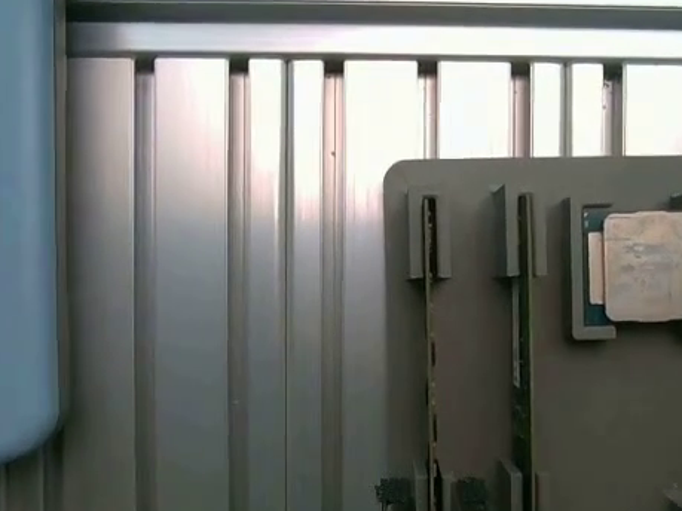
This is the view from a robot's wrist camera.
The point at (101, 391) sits 25 cm from the camera.
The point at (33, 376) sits 22 cm from the camera.
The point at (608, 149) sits 25 cm from the camera.
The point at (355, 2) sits 26 cm from the camera.
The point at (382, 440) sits 24 cm from the camera.
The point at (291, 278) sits 25 cm from the camera.
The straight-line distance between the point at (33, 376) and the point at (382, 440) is 14 cm.
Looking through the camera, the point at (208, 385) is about 25 cm away.
